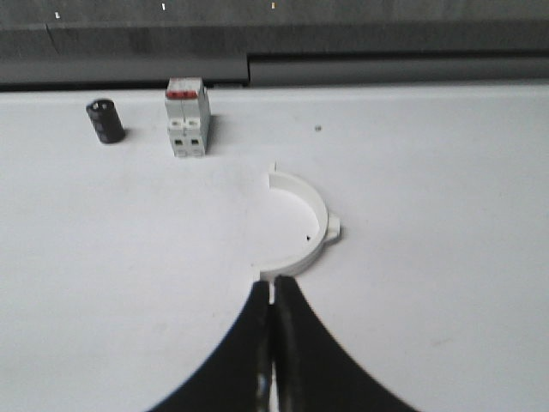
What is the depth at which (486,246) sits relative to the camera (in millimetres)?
386

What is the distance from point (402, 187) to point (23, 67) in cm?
48.4

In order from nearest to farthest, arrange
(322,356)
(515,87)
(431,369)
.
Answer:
(322,356) → (431,369) → (515,87)

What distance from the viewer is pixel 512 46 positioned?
0.519 m

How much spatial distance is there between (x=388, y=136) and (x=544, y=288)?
0.223 metres

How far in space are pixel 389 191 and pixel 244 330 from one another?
0.374 meters

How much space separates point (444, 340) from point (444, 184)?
0.174 m

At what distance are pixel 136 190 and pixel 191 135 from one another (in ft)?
0.266

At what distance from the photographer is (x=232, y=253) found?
38.6 cm

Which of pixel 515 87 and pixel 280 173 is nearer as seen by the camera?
pixel 280 173

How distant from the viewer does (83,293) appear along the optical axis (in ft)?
1.180

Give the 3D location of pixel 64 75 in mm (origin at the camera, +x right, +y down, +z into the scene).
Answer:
(-266, -155, 549)

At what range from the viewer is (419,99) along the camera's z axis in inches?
21.53

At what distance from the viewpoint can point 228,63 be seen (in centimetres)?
54.5

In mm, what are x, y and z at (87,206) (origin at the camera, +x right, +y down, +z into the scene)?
(-185, 10, 427)

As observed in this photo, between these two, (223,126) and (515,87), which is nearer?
(223,126)

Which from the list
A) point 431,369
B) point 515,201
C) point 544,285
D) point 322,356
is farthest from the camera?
point 515,201

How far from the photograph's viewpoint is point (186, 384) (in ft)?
0.223

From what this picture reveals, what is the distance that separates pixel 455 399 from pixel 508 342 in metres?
0.066

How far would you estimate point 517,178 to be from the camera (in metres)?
0.445

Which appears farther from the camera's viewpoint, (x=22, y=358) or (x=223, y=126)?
(x=223, y=126)

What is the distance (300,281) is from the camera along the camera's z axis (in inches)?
14.38

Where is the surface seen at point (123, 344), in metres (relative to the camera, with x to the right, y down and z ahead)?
(-0.114, 0.115, 0.329)
